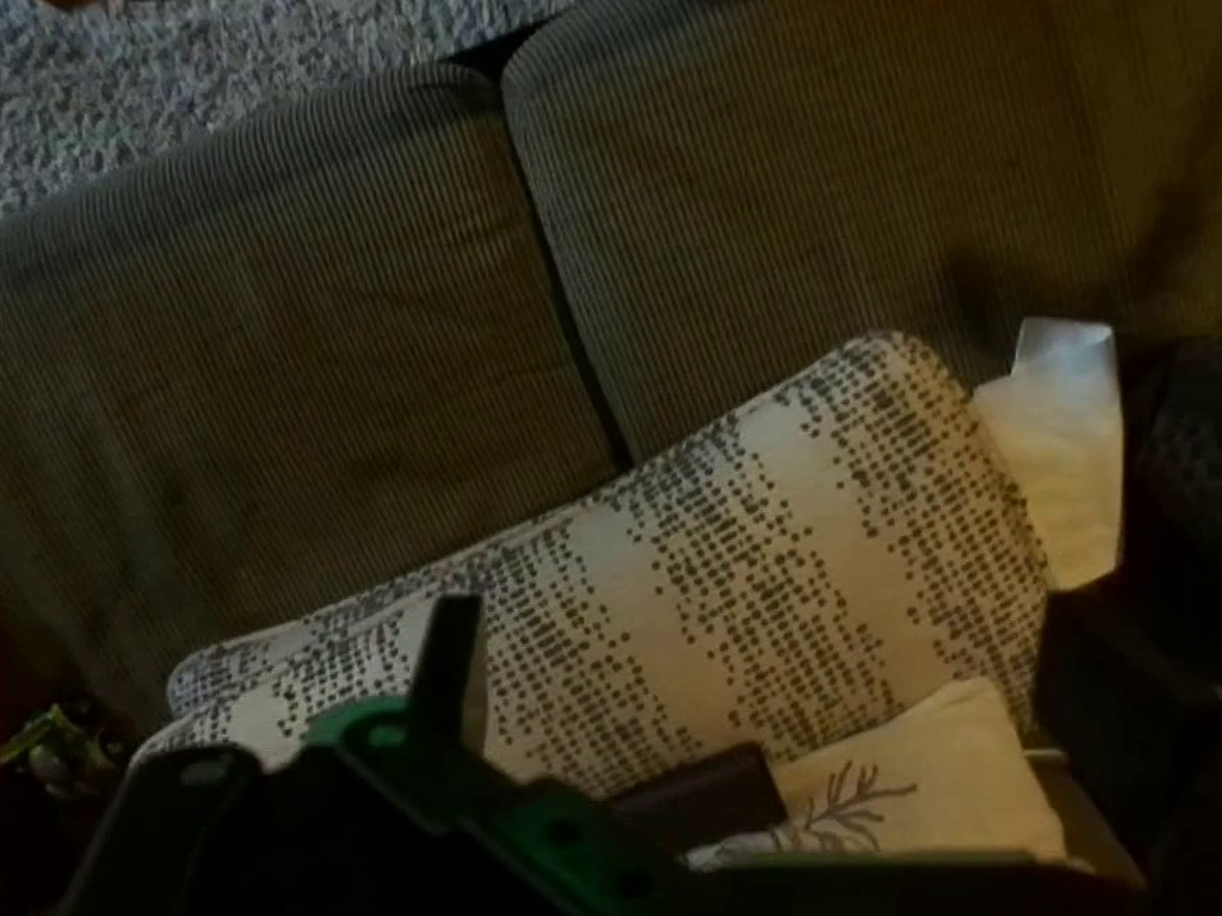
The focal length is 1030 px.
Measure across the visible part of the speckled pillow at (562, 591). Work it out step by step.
Physical size ≈ 54.4 cm
Edge pixels: (213, 646), (1026, 519)
Apparent size = √((1026 − 213)² + (646 − 519)²) = 823 px
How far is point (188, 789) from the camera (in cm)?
10.4
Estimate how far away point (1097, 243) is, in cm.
69.0
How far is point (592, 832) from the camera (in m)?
0.09
